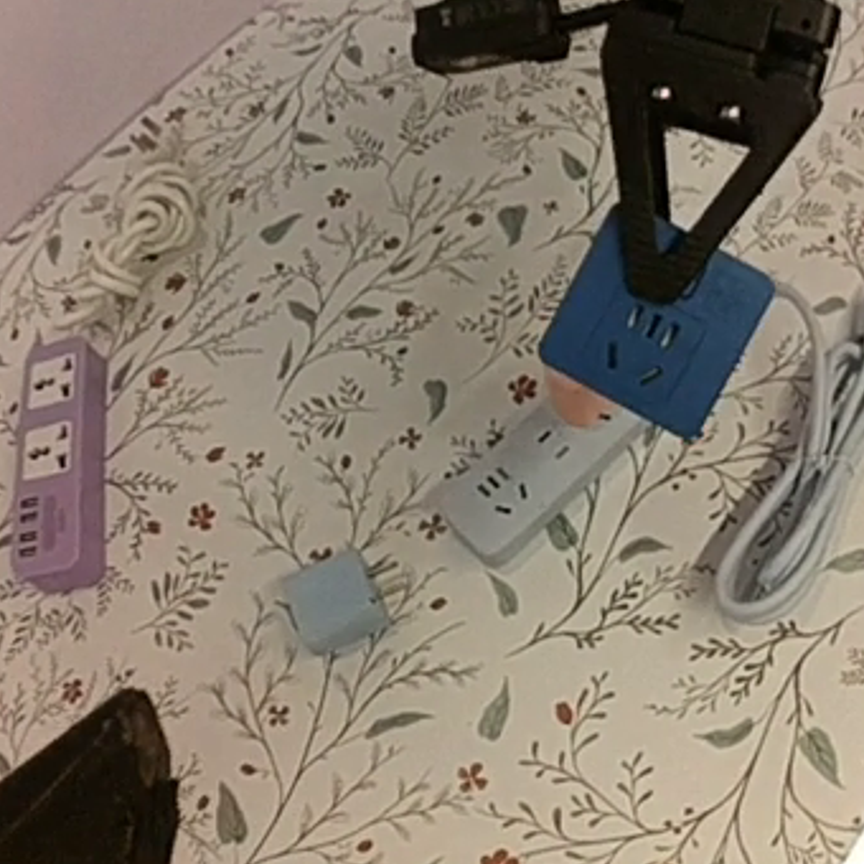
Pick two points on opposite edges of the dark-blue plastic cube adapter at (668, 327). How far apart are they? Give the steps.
Actual size ≈ 5.8 cm
Edge pixels: (574, 275), (736, 365)
Size in pixels = √((736 - 574)² + (365 - 275)²) = 185 px
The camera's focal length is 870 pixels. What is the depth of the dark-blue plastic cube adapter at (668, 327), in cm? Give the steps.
Distance = focal length · actual size / size in pixels = 870 · 5.8 / 185 = 27.3 cm
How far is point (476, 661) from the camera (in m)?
0.401
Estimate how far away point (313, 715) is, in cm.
39.1
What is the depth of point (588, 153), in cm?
58.0
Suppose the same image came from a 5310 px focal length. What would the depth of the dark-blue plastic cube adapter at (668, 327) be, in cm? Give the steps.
Distance = focal length · actual size / size in pixels = 5310 · 5.8 / 185 = 166.5 cm
